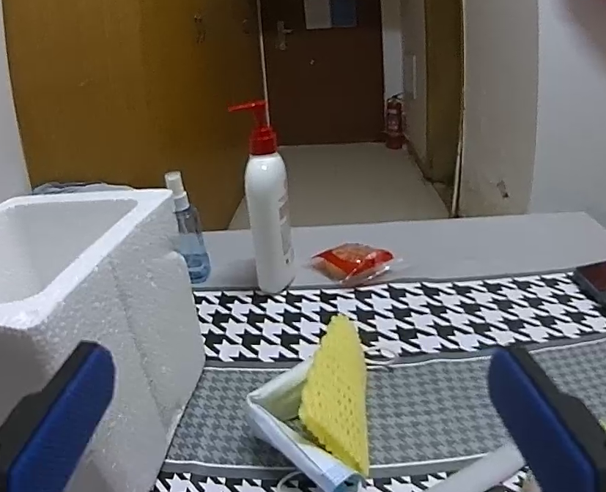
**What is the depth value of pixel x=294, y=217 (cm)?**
259.2

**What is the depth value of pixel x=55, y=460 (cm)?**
7.6

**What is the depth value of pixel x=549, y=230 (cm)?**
56.7

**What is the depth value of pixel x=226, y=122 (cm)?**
250.6

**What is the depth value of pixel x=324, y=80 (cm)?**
375.4

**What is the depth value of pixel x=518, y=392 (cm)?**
9.3

